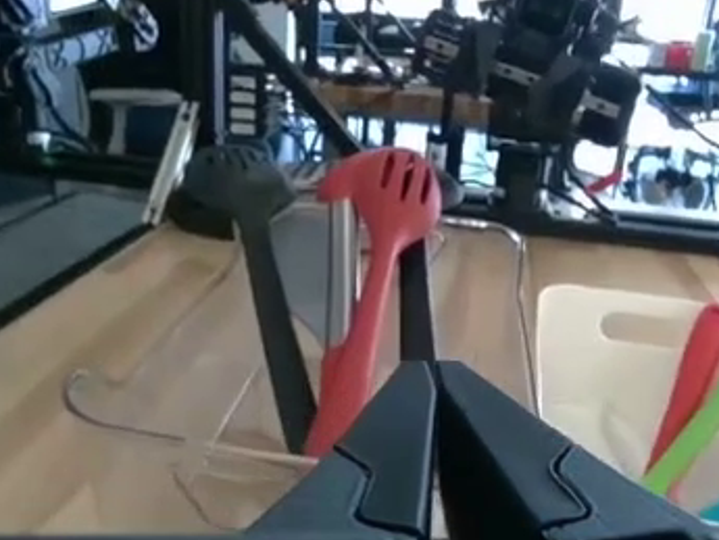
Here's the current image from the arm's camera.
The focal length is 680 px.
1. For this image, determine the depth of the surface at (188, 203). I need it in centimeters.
68.7cm
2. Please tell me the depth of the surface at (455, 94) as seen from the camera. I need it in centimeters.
58.0cm
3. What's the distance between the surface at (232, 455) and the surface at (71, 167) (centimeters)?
59.2cm
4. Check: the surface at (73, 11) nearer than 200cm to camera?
yes
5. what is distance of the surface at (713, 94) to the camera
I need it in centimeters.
444.0cm
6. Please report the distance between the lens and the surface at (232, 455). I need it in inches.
14.4in
